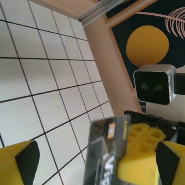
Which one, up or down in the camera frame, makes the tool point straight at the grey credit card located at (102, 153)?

Down

